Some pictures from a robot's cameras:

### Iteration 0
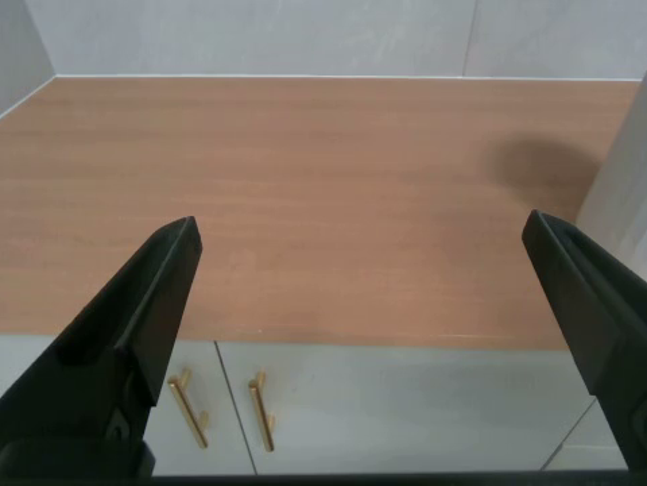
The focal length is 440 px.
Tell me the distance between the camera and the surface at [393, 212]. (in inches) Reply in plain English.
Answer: It's roughly 20.3 inches from the lens.
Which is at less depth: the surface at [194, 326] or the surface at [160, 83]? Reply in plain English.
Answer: The surface at [194, 326], it seems.

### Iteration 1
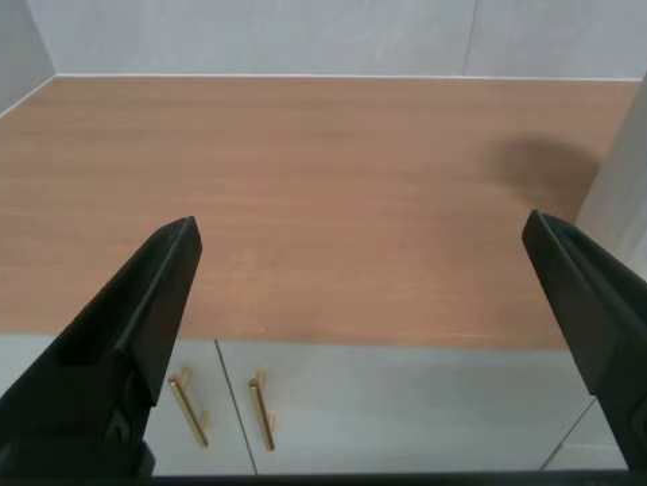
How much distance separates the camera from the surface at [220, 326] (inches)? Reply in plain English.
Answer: Looks like 15.6 inches.
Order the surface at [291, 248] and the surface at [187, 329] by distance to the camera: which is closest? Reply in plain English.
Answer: The nearer one is the surface at [187, 329].

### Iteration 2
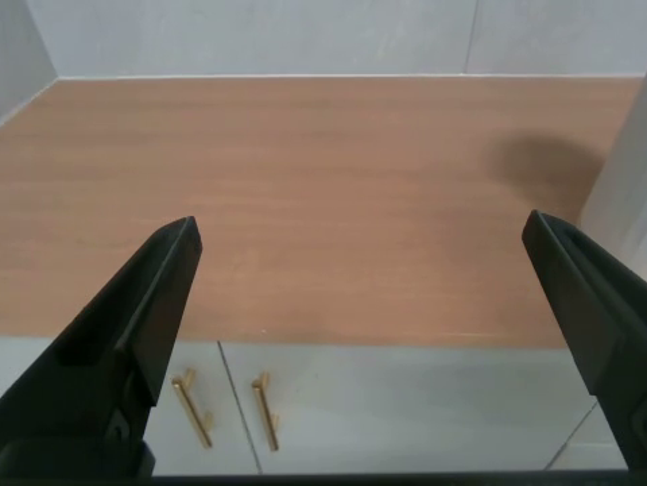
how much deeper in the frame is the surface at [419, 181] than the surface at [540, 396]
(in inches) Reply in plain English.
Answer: The gap is 4.2 inches.
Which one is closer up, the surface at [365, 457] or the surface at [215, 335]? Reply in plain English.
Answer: The surface at [215, 335] is closer.
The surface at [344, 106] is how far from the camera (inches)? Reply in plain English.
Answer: Roughly 28.7 inches.
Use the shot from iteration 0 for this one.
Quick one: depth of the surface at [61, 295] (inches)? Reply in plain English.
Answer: Depth: 17.0 inches.
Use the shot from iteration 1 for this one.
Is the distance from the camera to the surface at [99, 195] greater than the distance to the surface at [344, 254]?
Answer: Yes

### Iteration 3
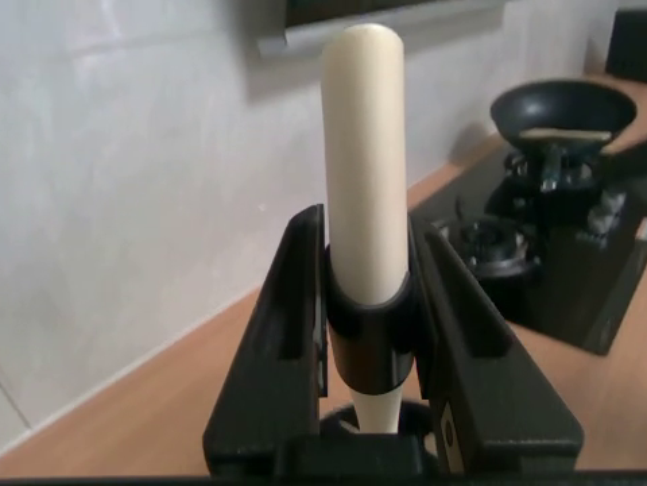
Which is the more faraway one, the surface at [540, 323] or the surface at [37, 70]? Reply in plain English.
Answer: The surface at [540, 323] lies farther out.
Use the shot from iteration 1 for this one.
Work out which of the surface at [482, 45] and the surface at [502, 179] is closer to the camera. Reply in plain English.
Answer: The surface at [502, 179], I think.

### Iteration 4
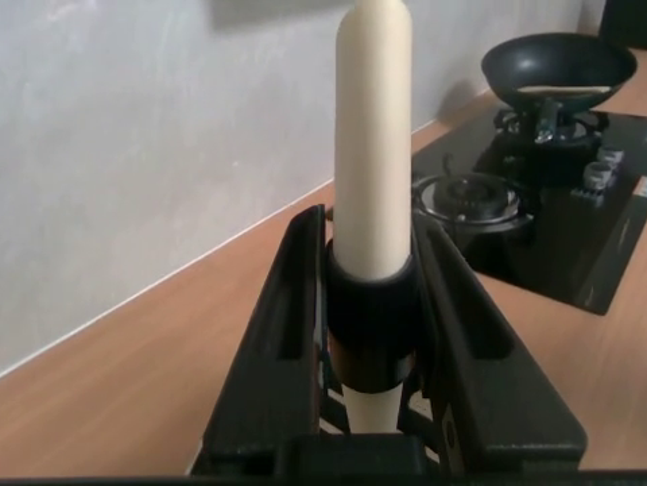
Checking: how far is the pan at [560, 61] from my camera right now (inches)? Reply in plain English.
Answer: Roughly 37.7 inches.
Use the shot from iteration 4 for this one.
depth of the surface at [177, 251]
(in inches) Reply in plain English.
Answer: About 25.0 inches.
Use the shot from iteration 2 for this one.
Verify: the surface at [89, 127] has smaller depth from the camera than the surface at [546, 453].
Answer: No
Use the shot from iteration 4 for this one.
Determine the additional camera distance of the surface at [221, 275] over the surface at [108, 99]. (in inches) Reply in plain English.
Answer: The surface at [221, 275] is 4.7 inches farther back.
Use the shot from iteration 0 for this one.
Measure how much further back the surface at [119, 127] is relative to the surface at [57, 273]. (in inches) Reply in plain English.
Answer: Something like 9.2 inches.
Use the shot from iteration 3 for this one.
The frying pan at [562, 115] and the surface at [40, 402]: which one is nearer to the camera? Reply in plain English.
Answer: I'd say the surface at [40, 402].
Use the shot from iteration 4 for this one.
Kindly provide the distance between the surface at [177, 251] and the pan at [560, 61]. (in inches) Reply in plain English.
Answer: I get 35.8 inches.
